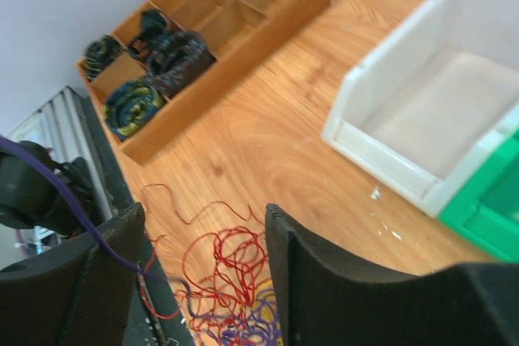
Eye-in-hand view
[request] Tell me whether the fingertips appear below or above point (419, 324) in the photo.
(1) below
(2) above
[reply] (2)
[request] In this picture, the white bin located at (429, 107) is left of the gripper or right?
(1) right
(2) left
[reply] (1)
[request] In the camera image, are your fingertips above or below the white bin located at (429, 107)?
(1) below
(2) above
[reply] (1)
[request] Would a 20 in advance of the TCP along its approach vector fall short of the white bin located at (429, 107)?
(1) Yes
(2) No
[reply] (2)
